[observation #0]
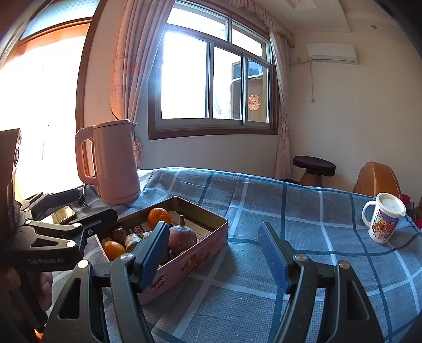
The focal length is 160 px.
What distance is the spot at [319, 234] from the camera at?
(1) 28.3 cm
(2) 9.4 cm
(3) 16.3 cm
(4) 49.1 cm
1
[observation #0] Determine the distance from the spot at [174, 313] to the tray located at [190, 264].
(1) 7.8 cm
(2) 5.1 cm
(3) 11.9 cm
1
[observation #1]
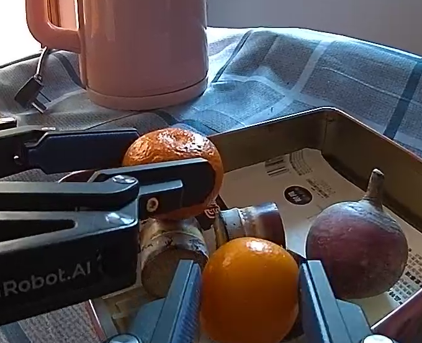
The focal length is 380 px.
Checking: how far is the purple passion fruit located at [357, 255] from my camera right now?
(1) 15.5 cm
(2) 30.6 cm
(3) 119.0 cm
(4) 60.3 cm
1
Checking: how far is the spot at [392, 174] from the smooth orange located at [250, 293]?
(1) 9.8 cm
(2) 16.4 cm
2
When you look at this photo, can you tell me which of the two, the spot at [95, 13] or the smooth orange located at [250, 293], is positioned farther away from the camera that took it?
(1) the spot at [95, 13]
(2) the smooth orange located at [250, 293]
1
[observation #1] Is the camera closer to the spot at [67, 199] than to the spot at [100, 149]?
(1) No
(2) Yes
2
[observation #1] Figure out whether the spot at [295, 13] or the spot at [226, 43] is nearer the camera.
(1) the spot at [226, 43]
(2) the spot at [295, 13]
1
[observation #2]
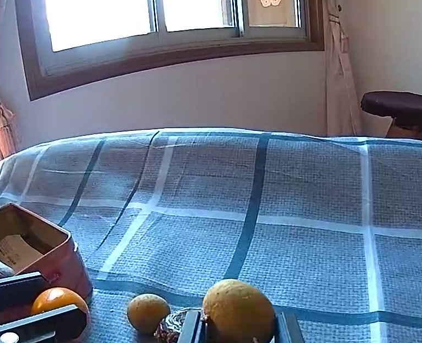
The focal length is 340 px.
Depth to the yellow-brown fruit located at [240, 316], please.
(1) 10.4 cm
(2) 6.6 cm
1
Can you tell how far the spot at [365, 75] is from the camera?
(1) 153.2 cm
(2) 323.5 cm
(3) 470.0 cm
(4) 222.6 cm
4
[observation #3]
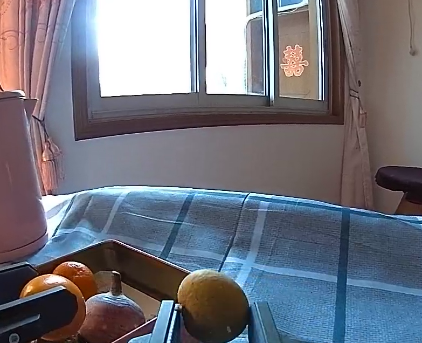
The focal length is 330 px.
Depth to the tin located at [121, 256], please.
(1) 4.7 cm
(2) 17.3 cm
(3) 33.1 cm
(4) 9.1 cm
3
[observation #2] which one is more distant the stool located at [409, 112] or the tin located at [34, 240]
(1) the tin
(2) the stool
2
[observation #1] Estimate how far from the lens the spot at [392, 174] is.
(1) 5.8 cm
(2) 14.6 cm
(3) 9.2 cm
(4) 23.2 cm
4
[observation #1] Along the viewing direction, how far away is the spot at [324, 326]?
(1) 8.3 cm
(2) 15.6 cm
1
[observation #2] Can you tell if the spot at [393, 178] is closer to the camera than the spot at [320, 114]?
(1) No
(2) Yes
2
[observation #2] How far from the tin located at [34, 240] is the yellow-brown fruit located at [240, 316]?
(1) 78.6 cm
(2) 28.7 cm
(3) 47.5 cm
2
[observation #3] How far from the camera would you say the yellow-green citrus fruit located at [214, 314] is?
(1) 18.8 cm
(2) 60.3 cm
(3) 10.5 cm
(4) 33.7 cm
3
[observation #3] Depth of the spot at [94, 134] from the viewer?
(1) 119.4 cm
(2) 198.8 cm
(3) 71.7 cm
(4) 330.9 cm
1
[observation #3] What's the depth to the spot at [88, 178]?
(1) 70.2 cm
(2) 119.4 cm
2
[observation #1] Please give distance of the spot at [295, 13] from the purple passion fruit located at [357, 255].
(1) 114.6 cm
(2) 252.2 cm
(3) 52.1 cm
1
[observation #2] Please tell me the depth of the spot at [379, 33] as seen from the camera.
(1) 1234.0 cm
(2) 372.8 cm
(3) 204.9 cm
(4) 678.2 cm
3
